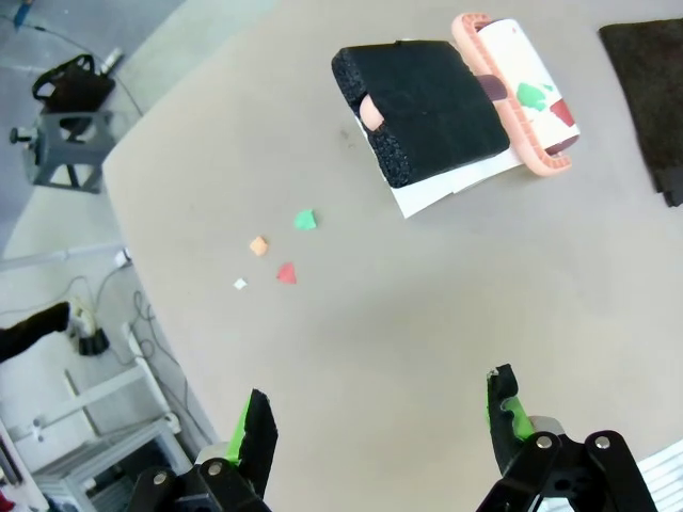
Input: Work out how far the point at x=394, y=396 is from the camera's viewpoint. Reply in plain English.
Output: Somewhere near 360 mm.
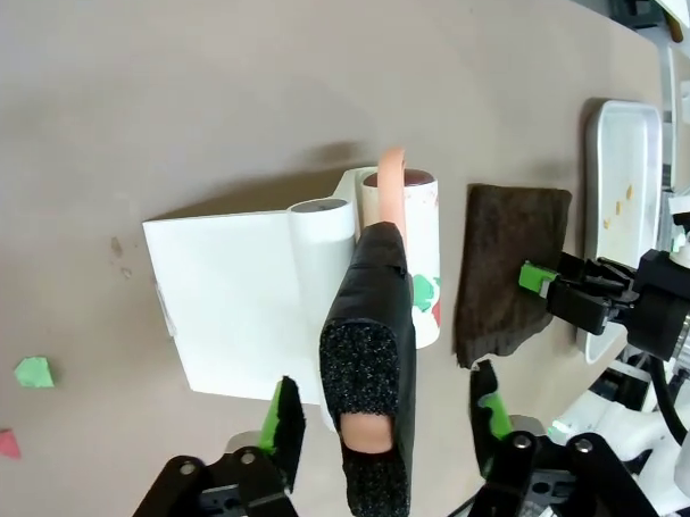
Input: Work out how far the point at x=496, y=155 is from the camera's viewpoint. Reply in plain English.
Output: Somewhere near 332 mm.
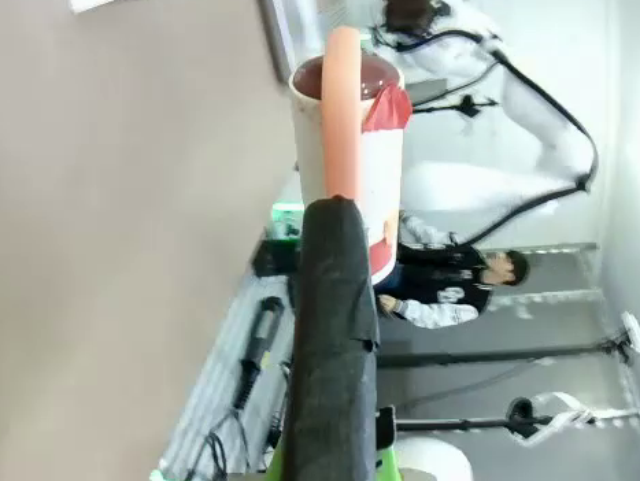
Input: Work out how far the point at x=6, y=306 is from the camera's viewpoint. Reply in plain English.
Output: Somewhere near 237 mm.
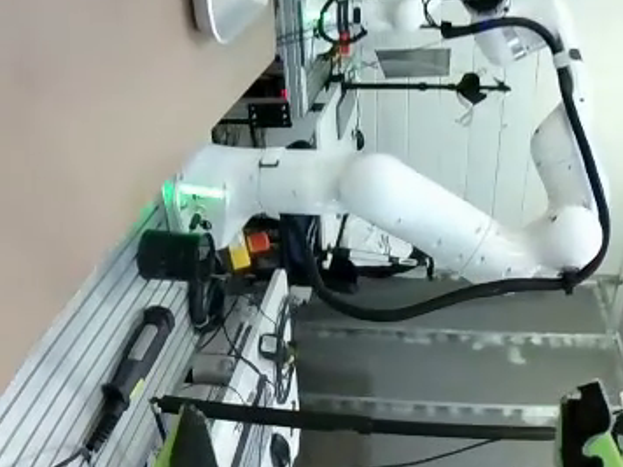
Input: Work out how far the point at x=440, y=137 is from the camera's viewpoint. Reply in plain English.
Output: Somewhere near 3911 mm.
